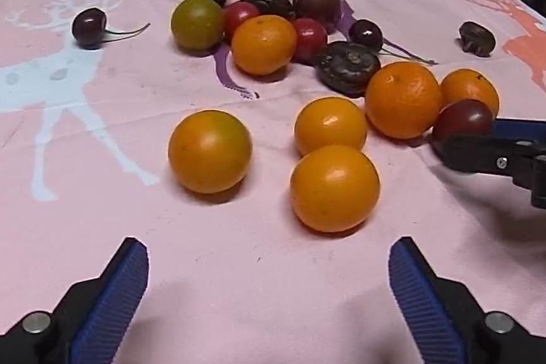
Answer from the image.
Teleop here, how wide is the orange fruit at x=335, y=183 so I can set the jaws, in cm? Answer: 3.8
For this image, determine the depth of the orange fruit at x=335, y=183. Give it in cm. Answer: 15.4
